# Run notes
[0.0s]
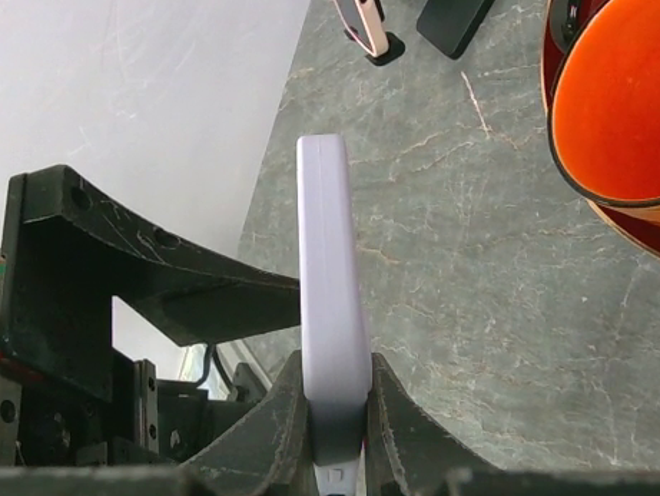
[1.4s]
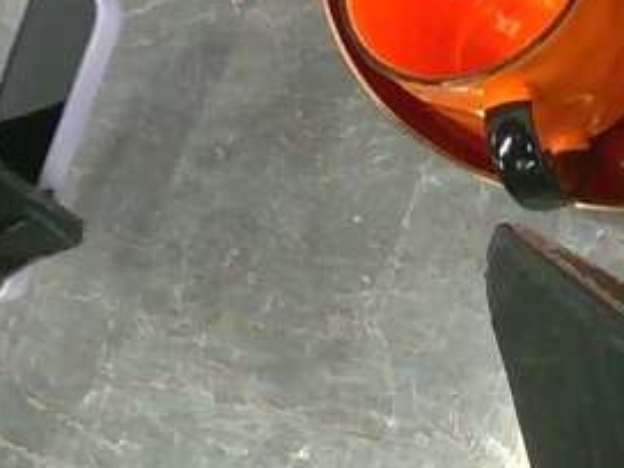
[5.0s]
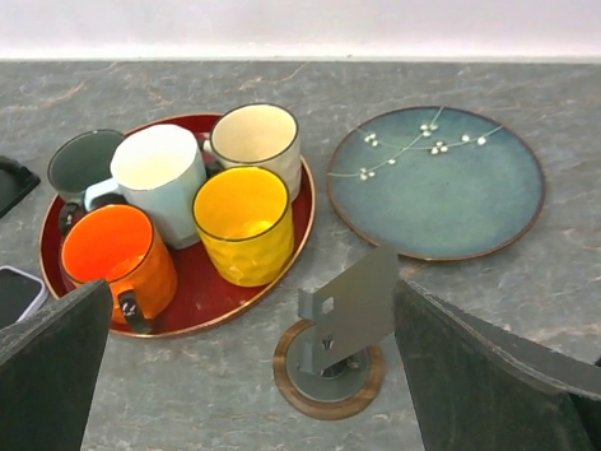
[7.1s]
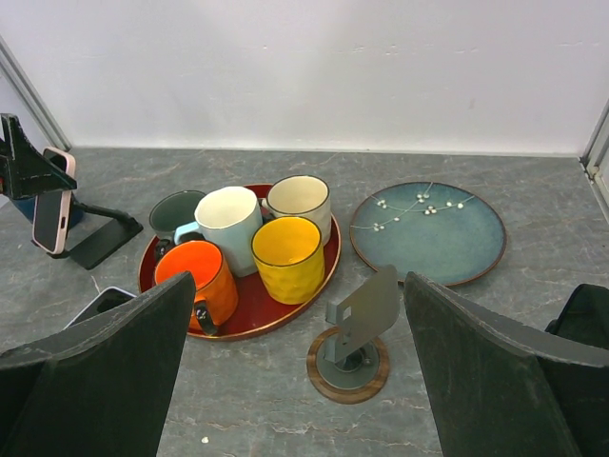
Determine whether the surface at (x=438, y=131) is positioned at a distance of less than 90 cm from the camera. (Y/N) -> Y.
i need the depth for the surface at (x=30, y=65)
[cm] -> Around 82.8 cm.
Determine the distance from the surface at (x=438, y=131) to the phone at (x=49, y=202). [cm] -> Around 66.8 cm.
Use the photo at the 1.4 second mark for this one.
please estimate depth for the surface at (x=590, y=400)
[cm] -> Around 11.2 cm.
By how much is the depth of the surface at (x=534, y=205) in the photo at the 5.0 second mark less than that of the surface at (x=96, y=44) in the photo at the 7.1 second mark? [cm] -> 26.5 cm.
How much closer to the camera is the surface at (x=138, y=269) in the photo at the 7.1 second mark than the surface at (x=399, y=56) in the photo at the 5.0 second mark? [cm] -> 12.3 cm.
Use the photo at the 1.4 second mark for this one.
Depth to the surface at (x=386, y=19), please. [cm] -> Around 31.0 cm.
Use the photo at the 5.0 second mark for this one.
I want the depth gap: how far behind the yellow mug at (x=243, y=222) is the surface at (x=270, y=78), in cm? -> Around 18.1 cm.
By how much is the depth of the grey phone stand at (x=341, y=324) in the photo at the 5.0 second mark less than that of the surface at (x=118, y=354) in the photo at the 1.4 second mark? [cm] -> 8.5 cm.
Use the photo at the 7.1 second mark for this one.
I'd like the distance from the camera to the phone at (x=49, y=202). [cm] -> Around 54.4 cm.
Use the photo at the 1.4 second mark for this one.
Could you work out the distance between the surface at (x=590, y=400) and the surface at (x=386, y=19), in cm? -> Around 21.9 cm.
